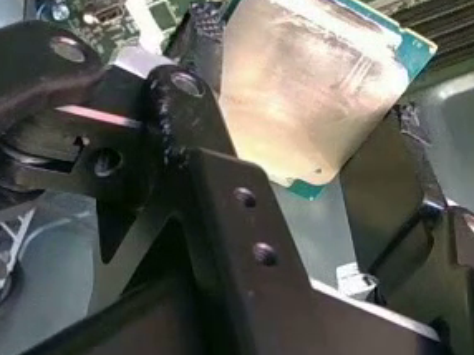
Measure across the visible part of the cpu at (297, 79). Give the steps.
Physical size ~ 4.0 cm
Endpoints: (222, 37), (375, 124)
Size in pixels = sqrt((375 - 222)**2 + (124 - 37)**2) = 176 px
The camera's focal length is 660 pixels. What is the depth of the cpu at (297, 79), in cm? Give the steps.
Distance from the camera = focal length * physical size / size in pixels = 660 * 4.0 / 176 = 15.0 cm
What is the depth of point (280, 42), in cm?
13.9
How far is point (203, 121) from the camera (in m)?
0.104
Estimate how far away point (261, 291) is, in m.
0.073
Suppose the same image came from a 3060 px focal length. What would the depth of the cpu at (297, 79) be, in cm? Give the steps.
Distance from the camera = focal length * physical size / size in pixels = 3060 * 4.0 / 176 = 69.5 cm
